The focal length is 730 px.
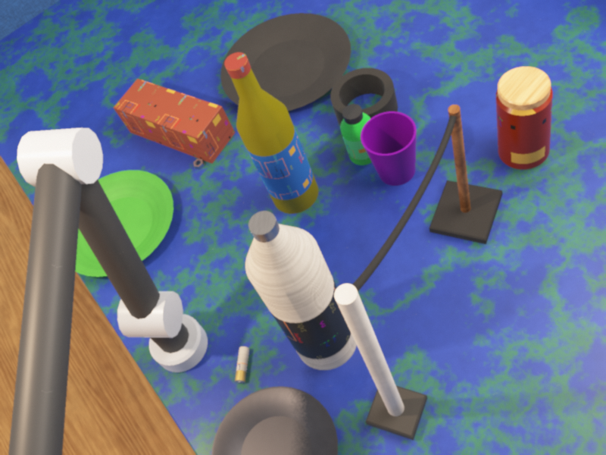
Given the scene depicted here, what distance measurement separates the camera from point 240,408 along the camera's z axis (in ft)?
3.23

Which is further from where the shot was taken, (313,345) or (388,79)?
(388,79)

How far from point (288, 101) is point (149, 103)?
24.3cm

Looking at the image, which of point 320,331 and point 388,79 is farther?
point 388,79

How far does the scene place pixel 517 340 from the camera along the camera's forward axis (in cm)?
95.2

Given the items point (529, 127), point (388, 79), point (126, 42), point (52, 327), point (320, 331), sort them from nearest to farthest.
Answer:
point (52, 327) < point (320, 331) < point (529, 127) < point (388, 79) < point (126, 42)

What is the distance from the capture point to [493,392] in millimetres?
925

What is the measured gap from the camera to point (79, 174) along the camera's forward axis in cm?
76.8

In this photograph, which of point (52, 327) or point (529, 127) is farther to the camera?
point (529, 127)

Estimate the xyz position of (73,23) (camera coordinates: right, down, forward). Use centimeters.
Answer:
(-49.6, -43.9, 156.7)

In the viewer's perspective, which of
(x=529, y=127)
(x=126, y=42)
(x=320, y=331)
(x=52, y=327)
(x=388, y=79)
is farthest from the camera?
(x=126, y=42)

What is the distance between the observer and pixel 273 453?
0.95 meters

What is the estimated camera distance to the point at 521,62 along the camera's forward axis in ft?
3.94

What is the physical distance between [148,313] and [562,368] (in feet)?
1.75

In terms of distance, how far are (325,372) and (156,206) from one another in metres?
0.43

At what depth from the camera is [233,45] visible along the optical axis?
136.8cm

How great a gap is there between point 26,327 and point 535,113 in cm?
69.0

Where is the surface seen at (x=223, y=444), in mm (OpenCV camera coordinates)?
(-106, 288, 963)

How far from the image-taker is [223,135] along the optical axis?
4.098 feet

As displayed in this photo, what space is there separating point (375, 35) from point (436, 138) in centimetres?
27.3

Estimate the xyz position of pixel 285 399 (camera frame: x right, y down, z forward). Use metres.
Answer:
(-0.023, 0.231, 0.976)

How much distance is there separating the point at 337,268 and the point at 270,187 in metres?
0.16

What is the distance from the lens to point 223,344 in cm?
105.8
